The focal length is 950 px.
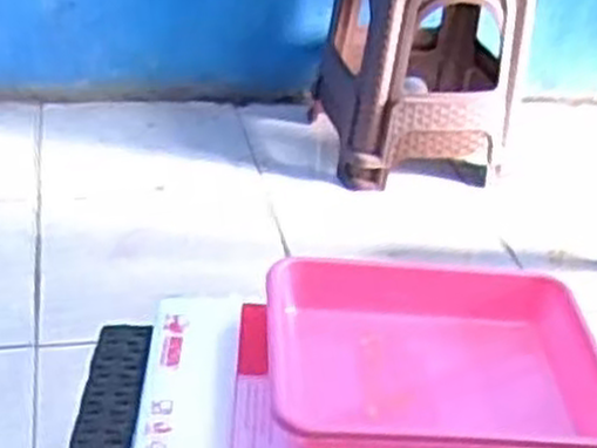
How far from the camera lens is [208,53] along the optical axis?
2.097 meters

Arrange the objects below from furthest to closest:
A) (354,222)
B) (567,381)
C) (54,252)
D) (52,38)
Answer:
(52,38) → (354,222) → (54,252) → (567,381)

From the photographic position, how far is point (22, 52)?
192.2 cm

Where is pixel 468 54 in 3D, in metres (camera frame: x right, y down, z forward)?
(0.367, -0.363, 2.048)

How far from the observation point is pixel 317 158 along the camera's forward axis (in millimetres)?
2126

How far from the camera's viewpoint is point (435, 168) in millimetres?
1908

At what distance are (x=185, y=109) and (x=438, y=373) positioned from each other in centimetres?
154.7

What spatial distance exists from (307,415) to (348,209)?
1.210 metres

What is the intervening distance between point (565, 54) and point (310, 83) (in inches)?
25.44

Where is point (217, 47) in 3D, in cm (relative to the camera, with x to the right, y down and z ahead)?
(-17.3, -38.0, 209.1)

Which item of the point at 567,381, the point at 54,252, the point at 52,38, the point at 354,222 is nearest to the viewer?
the point at 567,381

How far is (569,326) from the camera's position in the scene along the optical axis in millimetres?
645

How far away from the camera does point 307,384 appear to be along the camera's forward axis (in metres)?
0.601

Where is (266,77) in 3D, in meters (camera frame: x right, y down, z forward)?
(-0.068, -0.321, 2.130)

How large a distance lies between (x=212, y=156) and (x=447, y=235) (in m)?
0.492

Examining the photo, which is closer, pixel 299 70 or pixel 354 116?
pixel 354 116

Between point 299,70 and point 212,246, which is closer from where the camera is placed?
point 212,246

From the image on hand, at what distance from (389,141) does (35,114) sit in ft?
2.390

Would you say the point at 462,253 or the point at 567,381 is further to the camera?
the point at 462,253

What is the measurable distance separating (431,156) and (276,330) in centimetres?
128.5

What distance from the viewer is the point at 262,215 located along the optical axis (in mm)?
1701

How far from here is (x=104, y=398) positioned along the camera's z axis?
0.640 meters

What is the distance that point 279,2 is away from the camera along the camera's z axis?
2.057m
